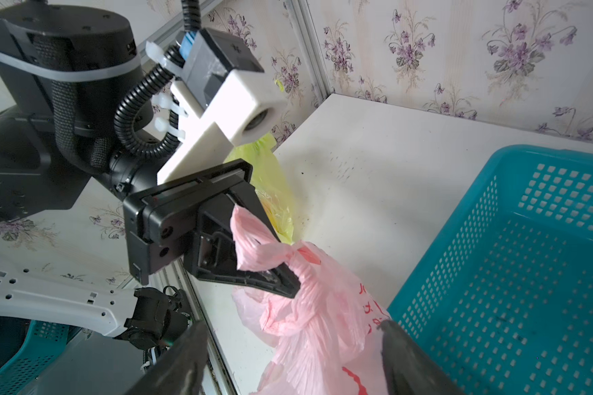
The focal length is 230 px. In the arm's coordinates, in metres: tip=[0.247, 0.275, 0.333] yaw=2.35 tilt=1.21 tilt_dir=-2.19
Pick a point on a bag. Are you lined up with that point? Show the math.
Bag: pixel (315, 318)
Going straight down, the gripper lands at: (386, 390)
Gap right in the picture ≈ -0.007 m
Gap up in the picture ≈ 0.020 m
Picture right, in the arm's axes = (cos(yaw), sin(yaw)) = (cos(2.35), sin(2.35)) = (-0.703, 0.711)
Picture up, in the arm's axes = (-sin(yaw), cos(yaw)) = (-0.711, -0.703)
Move = gap right * picture right + gap up * picture up = -0.007 * (-0.703, 0.711) + 0.020 * (-0.711, -0.703) = (-0.009, -0.019) m
Goal = tip + move = (0.247, 0.275) + (-0.009, -0.019) = (0.238, 0.256) m
Length of the move = sqrt((-0.009)^2 + (-0.019)^2) = 0.021 m
Lined up (within 0.02 m)? 0.021 >= 0.02, so no
